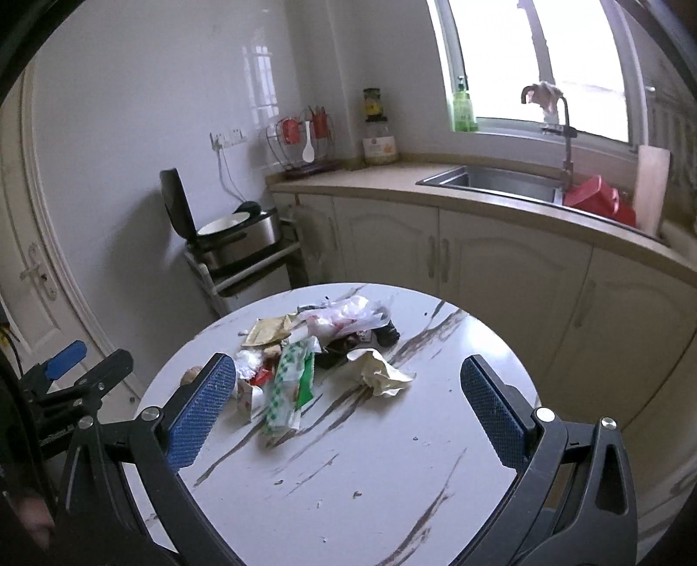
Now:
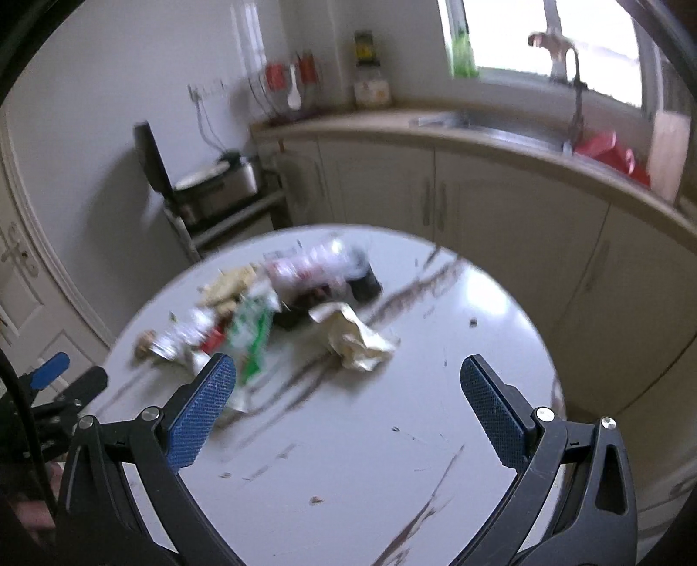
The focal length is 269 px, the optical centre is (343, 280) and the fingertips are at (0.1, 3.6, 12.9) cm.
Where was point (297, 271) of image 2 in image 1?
[333, 321]
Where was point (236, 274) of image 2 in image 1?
[274, 322]
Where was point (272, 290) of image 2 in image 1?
[313, 337]
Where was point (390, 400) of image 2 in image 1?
[409, 418]
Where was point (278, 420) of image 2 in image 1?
[323, 437]
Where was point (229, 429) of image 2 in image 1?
[282, 445]
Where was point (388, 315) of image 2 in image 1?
[405, 356]
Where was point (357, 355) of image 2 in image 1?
[383, 386]
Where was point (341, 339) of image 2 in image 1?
[371, 374]
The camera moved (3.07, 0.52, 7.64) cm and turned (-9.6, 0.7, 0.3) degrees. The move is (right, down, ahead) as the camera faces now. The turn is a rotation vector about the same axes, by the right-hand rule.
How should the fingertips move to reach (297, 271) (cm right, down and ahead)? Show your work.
Match in image 1: (333, 321)
Lens distortion: small
With the camera's turn undone = (333, 321) rotated by (9.6, -0.7, -0.3) degrees = (330, 276)
Parallax in x = 330 - 297 = 33 px
Pixels from centre = 330 - 343 = -13 px
Depth = (focal length * move right - pixels from centre * move ahead) / parallax = (269 * 3.07 - (-13) * 7.64) / 33 = (825.83 - (-99.32)) / 33 = 925.15 / 33 = 28.0 cm
Right of the camera = (x - centre x) * depth / focal length = (297 - 343) * 28.0 / 269 = -4.8 cm
Down from the camera = (y - centre y) * depth / focal length = (271 - 280) * 28.0 / 269 = -0.9 cm
From the fingertips = (right, down, depth) - fingertips = (-4.8, -0.9, 28.0) - (0.1, 3.6, 12.9) = (-4.9, -4.5, 15.1) cm
Would closing now pinch that exact spot? no
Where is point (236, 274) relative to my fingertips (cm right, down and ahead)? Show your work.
Match in image 1: (274, 322)
Lens distortion: too large to triangulate
Estimated depth ~ 34.9 cm
Right of the camera ~ -14.8 cm
Down from the camera ~ -0.9 cm
From the fingertips = (right, down, depth) - fingertips = (-14.8, -0.9, 34.9) - (0.1, 3.6, 12.9) = (-14.9, -4.5, 22.0) cm
Would closing now pinch that exact spot? no
